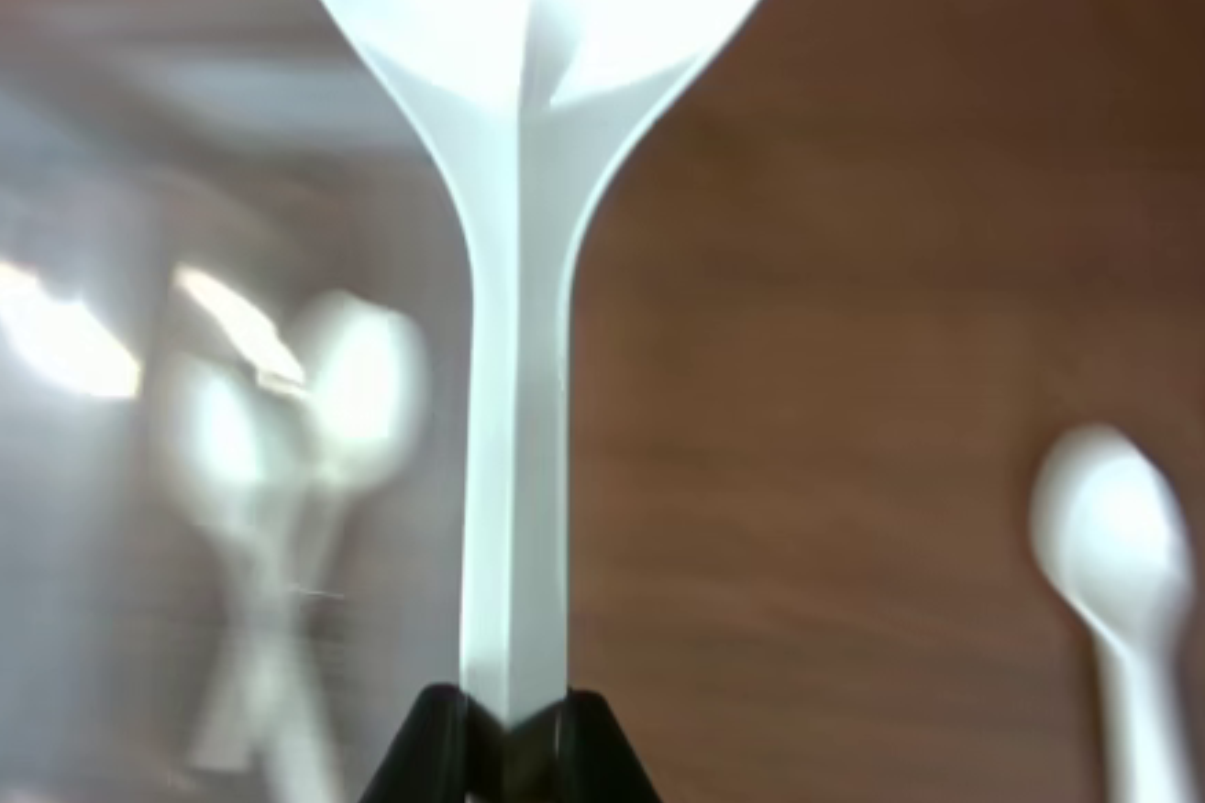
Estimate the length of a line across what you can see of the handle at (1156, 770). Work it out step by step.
Physical size ≈ 2.1 cm
Edge pixels: (1109, 774), (1189, 768)
Apparent size = sqrt((1189 - 1109)^2 + (774 - 768)^2) = 80 px
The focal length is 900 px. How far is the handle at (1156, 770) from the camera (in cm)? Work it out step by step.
Distance from the camera = focal length * physical size / apparent size = 900 * 2.1 / 80 = 23.6 cm
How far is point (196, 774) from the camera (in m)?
0.31
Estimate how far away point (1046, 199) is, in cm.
26.6
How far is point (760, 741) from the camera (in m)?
0.27
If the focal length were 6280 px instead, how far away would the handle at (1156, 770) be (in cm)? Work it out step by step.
Distance from the camera = focal length * physical size / apparent size = 6280 * 2.1 / 80 = 164.8 cm
